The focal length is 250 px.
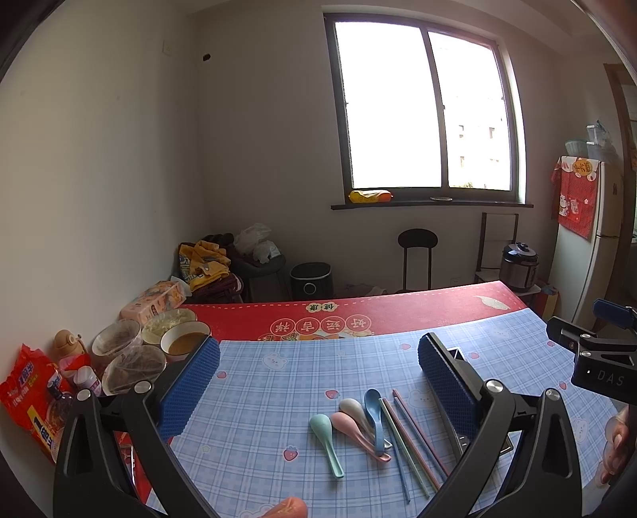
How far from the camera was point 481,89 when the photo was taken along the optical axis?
114.2 centimetres

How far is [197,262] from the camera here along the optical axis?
1.062 metres

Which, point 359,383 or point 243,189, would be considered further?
point 243,189

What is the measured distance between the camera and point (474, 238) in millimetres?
1416

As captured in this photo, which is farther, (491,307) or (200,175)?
(200,175)

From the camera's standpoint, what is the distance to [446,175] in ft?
4.640

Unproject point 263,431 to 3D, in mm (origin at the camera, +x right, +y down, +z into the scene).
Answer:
(-99, 309, 373)

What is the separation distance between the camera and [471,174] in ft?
4.624

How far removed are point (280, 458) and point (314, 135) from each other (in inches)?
55.91

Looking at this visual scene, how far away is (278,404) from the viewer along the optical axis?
17.16 inches

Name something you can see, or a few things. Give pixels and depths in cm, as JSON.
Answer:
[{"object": "mint green spoon", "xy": [326, 442], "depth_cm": 33.7}, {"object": "blue spoon", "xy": [376, 414], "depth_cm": 37.9}, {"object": "pale grey spoon", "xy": [356, 411], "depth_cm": 38.9}, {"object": "pink spoon", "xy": [352, 430], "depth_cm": 35.1}]

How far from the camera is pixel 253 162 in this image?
1.315m

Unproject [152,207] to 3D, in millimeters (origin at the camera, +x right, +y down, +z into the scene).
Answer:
(-719, -254, 878)

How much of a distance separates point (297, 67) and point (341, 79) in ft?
0.912

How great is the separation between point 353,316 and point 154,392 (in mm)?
673

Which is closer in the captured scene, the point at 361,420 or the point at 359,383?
the point at 361,420

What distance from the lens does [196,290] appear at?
91.8 centimetres

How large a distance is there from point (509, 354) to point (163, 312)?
1.046m
